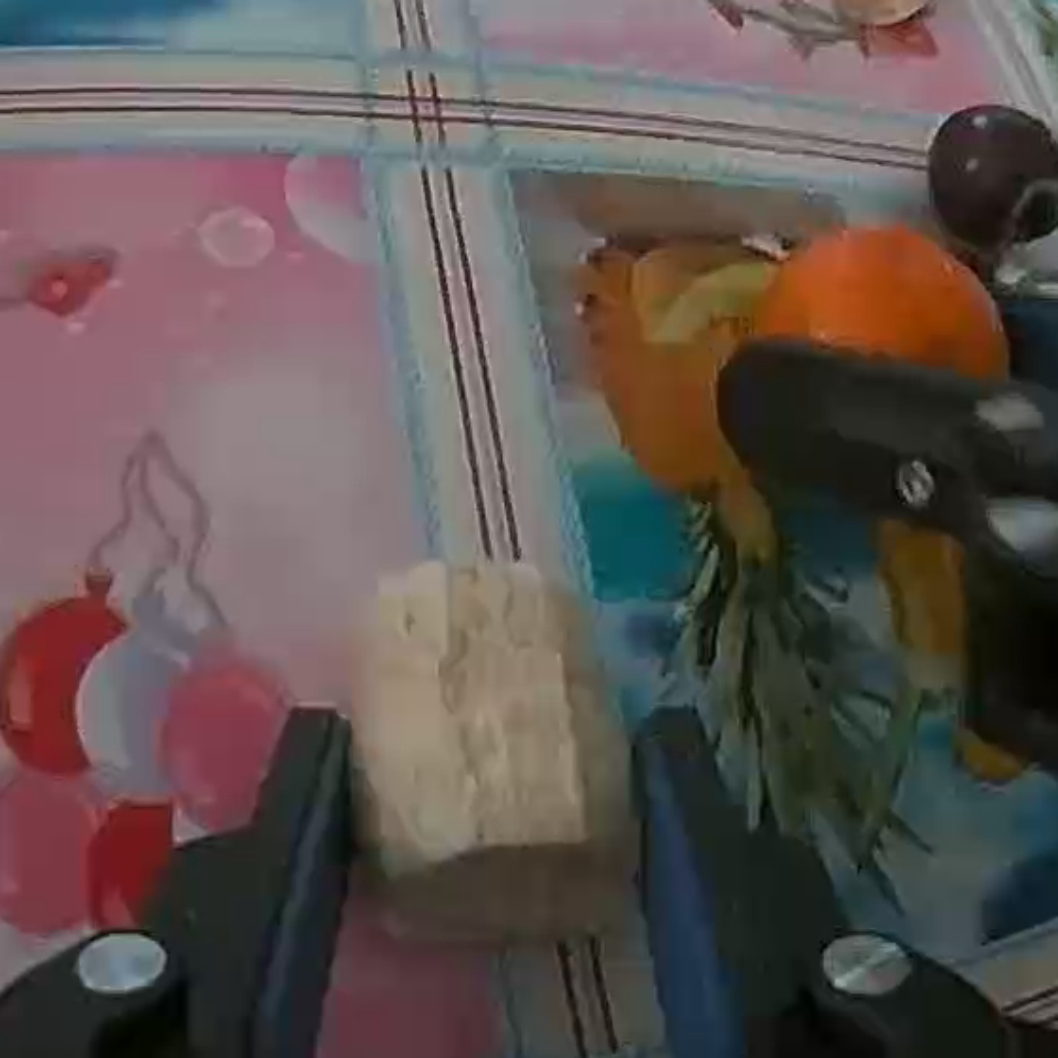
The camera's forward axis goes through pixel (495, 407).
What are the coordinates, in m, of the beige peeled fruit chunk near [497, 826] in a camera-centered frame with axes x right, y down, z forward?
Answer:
(0.001, 0.036, 0.105)
